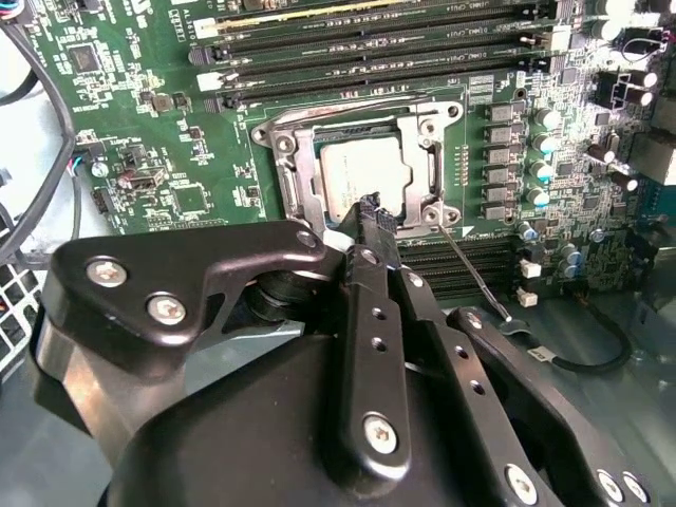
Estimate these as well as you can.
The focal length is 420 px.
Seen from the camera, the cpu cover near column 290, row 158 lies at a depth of 21.0 cm.
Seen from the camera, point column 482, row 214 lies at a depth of 22.7 cm.
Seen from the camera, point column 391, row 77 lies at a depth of 19.2 cm.
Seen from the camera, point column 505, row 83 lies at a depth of 19.4 cm.
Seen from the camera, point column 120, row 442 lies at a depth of 6.1 cm.
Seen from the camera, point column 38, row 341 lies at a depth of 7.3 cm.
